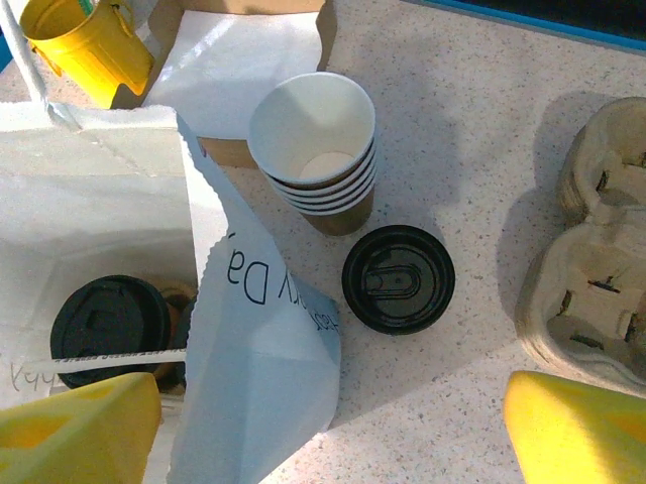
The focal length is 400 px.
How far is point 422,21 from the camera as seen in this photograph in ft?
1.501

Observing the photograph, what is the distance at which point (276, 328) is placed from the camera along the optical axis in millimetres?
181

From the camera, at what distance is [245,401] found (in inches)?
5.98

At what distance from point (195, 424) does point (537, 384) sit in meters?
0.086

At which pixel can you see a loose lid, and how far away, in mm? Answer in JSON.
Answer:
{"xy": [397, 279], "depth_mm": 334}

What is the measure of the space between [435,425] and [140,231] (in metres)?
0.271

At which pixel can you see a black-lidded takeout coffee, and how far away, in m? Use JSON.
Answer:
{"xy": [109, 320], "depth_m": 0.282}

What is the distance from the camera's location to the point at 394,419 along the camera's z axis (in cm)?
32.3

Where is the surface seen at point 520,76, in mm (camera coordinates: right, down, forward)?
(205, -178, 409)

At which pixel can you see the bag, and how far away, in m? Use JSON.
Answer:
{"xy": [252, 384], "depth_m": 0.158}

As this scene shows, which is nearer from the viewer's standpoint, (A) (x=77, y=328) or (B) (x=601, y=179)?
(A) (x=77, y=328)

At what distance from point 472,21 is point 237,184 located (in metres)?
0.323

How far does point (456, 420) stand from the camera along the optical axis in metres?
0.314

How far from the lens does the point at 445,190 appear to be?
38.2 cm

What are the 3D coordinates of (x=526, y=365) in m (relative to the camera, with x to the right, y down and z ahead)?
(0.164, 0.097, 0.318)

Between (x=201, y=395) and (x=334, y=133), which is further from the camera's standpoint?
(x=334, y=133)

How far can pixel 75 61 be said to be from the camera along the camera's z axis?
1.352 ft

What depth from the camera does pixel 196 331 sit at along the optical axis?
0.110m

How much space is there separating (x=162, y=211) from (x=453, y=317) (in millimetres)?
248

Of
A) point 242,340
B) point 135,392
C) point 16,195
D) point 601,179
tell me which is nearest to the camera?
point 135,392
